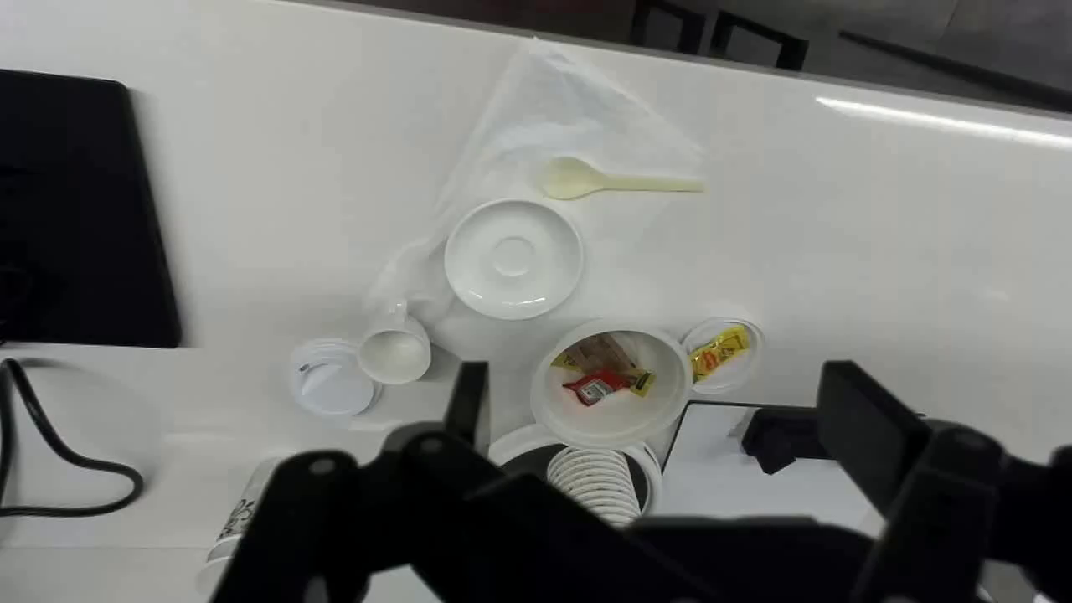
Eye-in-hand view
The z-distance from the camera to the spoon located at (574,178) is 51 centimeters.
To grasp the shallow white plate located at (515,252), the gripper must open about 12 centimeters.
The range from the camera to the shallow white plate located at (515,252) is 54 centimeters.
